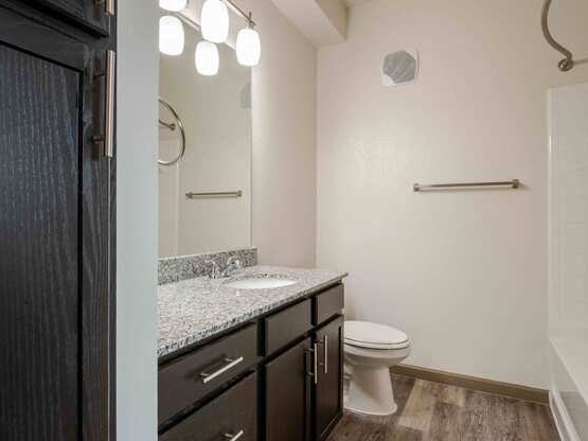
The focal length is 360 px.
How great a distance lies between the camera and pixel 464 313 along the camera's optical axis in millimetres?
2349

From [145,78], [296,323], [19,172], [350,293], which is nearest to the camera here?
[19,172]

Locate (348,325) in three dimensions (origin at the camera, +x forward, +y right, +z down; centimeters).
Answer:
(225, 33, 65)

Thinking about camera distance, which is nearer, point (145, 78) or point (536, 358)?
point (145, 78)

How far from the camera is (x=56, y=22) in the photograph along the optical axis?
510 mm

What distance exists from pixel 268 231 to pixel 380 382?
1073mm

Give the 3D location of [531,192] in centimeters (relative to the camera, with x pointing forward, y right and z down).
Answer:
(218, 141, -17)

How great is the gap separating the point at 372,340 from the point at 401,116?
152 cm

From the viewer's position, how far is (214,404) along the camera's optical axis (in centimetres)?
97

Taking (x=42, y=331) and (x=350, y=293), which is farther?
(x=350, y=293)

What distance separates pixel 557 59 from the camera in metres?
2.12

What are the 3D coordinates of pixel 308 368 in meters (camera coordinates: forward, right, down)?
(1.51, 0.06, 0.61)

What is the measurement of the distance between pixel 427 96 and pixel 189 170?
1.68 m

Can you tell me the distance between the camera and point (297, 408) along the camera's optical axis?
143 centimetres

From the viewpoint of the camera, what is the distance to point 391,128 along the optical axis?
257cm

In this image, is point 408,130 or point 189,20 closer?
point 189,20

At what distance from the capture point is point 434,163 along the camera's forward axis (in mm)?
2433

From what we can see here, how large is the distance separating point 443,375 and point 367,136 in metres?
1.71

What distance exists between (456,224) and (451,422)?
1.16 m

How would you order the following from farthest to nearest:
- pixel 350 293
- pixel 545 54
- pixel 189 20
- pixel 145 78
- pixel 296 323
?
pixel 350 293
pixel 545 54
pixel 189 20
pixel 296 323
pixel 145 78

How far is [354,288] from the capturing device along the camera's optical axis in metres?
2.69

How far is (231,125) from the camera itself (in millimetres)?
1994

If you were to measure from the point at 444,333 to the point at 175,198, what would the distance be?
1.90 meters
